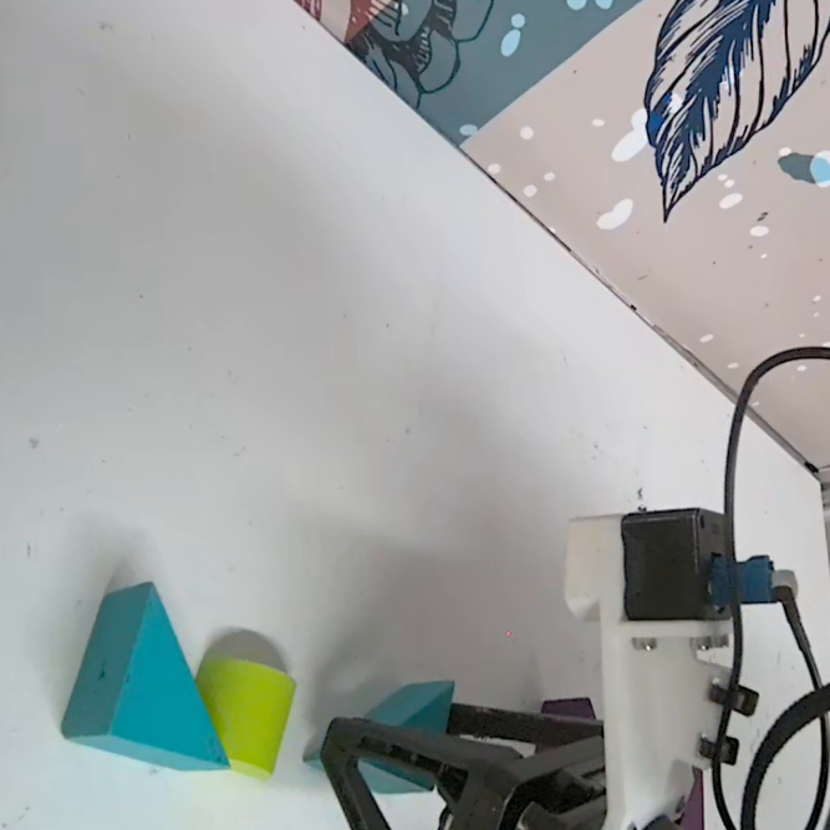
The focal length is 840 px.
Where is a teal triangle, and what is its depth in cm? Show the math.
Position in the image: (137, 711)
Edges: (62, 724), (191, 671)
Size in the image = sqrt((191 - 62)^2 + (724 - 671)^2) = 139 px
True size ≈ 3.8 cm
Distance = focal length * true size / size in the image = 840 * 3.8 / 139 = 23.0 cm
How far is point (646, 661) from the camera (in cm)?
24.9
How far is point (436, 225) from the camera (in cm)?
44.3
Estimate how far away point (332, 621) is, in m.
0.330
